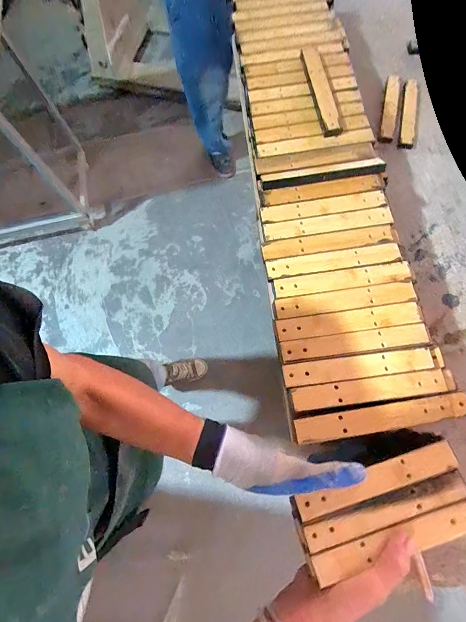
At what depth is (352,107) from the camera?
0.499 metres

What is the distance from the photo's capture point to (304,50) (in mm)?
524

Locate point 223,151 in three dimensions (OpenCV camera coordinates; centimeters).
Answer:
(-5.3, -86.6, 165.0)

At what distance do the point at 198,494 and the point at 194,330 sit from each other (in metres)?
0.685

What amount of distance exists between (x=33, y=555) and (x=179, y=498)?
47.75 inches

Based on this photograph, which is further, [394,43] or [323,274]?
[394,43]

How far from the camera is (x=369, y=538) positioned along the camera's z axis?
0.316 m

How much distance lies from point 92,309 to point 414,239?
1455 millimetres

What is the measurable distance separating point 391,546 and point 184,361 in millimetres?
1060

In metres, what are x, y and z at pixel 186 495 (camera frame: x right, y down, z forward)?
(-0.190, 0.749, 1.229)

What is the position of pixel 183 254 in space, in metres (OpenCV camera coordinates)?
(-0.259, -0.292, 1.574)

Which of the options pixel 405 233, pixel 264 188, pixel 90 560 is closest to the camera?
pixel 90 560

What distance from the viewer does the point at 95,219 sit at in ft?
5.533

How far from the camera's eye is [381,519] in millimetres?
320

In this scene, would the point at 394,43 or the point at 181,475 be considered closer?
the point at 394,43

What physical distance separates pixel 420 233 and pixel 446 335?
0.668ft

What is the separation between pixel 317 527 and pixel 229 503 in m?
1.026

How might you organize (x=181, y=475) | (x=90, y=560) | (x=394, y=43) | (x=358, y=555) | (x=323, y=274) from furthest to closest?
(x=181, y=475) > (x=394, y=43) > (x=323, y=274) > (x=358, y=555) > (x=90, y=560)

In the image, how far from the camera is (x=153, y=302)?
145.5 cm

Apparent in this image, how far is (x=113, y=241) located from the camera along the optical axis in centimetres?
164.0

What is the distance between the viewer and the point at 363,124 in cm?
49.0

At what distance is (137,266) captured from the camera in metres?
1.588
